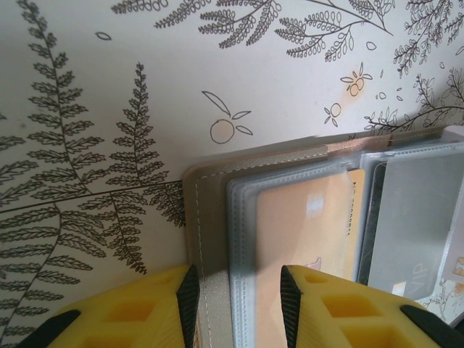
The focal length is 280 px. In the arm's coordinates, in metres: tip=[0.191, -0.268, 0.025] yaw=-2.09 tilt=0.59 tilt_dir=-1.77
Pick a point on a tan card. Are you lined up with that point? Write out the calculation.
Tan card: pixel (304, 239)
Where the gripper would land: (230, 269)
Error right in the image ≈ 0.031 m
Error up in the image ≈ 0.005 m
Image right, in the arm's axes = (cos(yaw), sin(yaw)) = (cos(-2.09), sin(-2.09)) = (-0.496, -0.868)
Image up, in the arm's axes = (-sin(yaw), cos(yaw)) = (0.868, -0.496)
Move = error right × image right + error up × image up = 0.031 × (-0.496, -0.868) + 0.005 × (0.868, -0.496) = (-0.011, -0.029) m
New position = tip + move = (0.191, -0.268) + (-0.011, -0.029) = (0.180, -0.297) m
Distance to move = √((-0.011)² + (-0.029)²) = 0.031 m
Lined up (within 0.02 m)? 0.031 ≥ 0.02, so no
